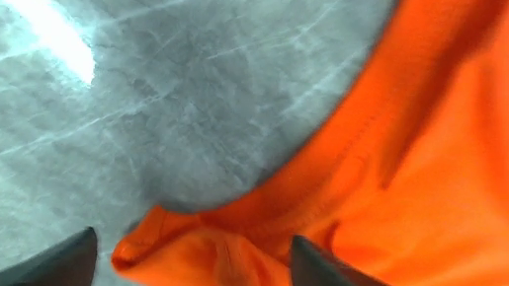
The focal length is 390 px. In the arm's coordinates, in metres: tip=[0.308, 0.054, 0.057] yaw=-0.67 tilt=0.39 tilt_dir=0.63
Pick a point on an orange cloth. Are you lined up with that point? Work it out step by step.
Orange cloth: at (408, 185)
Where the gripper would land: (186, 184)
Error right in the image ≈ 0.108 m
Error up in the image ≈ 0.002 m
Image right, in the arm's axes = (cos(yaw), sin(yaw)) = (cos(-0.67), sin(-0.67)) = (0.784, -0.621)
Image up, in the arm's axes = (-sin(yaw), cos(yaw)) = (0.621, 0.784)
Move = error right × image right + error up × image up = 0.108 × (0.784, -0.621) + 0.002 × (0.621, 0.784) = (0.086, -0.066) m
Target = tip + move = (0.308, 0.054) + (0.086, -0.066) = (0.394, -0.012) m
Length of the move = √(0.086² + (-0.066)²) = 0.108 m
Lined up (within 0.02 m)? 0.108 ≥ 0.02, so no
